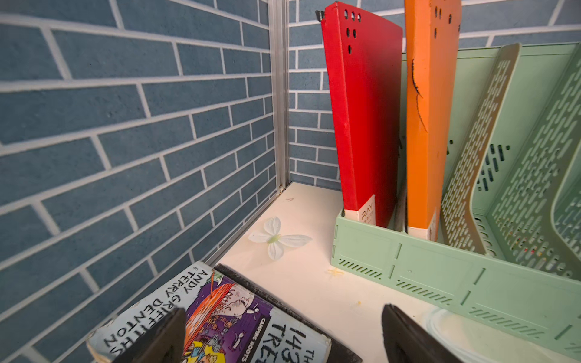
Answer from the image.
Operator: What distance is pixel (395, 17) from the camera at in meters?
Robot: roughly 0.363 m
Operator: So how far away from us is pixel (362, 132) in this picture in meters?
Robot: roughly 0.260 m
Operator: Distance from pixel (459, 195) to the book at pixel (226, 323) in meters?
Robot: roughly 0.384 m
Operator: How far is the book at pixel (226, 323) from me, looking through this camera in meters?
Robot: roughly 0.214 m
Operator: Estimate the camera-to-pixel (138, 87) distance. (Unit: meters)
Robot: roughly 0.242 m
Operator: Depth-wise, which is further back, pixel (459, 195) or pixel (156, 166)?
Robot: pixel (459, 195)
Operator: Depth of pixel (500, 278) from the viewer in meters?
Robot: roughly 0.214 m
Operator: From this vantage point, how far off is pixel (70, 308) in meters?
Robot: roughly 0.221 m
